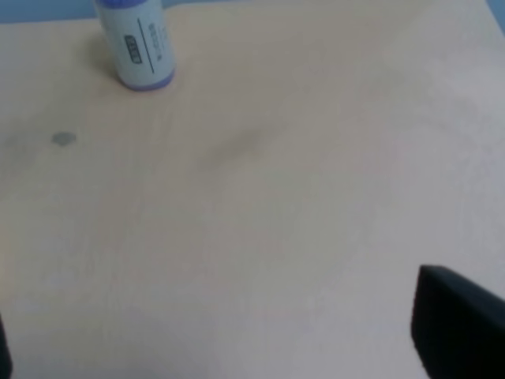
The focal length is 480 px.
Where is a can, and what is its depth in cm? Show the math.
Pixel: (134, 25)
Edges: (111, 48), (167, 34)
Size in the image = √((167 - 111)² + (48 - 34)²) = 58 px
True size ≈ 6.0 cm
Depth = focal length × true size / size in the image = 480 × 6.0 / 58 = 49.7 cm
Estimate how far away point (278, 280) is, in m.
0.399
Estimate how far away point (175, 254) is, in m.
0.418
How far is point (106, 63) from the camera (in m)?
0.570
